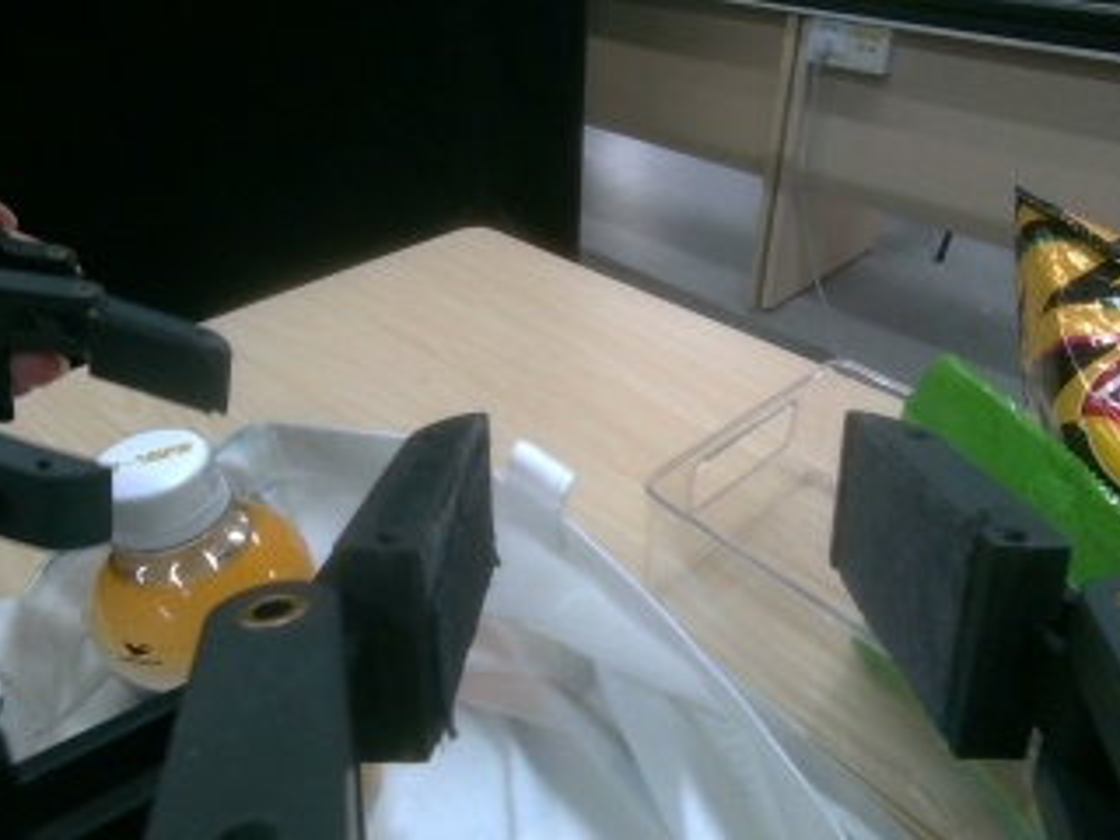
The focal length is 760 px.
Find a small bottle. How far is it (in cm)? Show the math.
Location: (204, 544)
Opposite edges: (91, 610), (232, 495)
Apparent size = √((232 - 91)² + (610 - 495)²) = 182 px
True size ≈ 4.7 cm
Distance from the camera = focal length × true size / apparent size = 760 × 4.7 / 182 = 19.6 cm
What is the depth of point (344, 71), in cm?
129.4
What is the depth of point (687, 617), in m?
0.359
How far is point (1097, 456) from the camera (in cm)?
23.7
